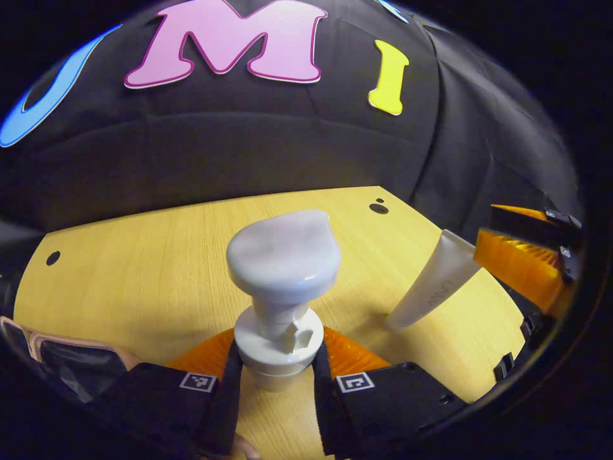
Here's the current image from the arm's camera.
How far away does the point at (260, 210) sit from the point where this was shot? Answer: Somewhere near 45.2 cm.
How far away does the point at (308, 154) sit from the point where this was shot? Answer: Somewhere near 44.9 cm.
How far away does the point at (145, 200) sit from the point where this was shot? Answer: Somewhere near 35.5 cm.
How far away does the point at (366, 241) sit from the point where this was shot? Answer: Somewhere near 40.5 cm.
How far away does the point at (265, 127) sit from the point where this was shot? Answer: Somewhere near 35.7 cm.
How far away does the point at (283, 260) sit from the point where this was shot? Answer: Somewhere near 6.8 cm.
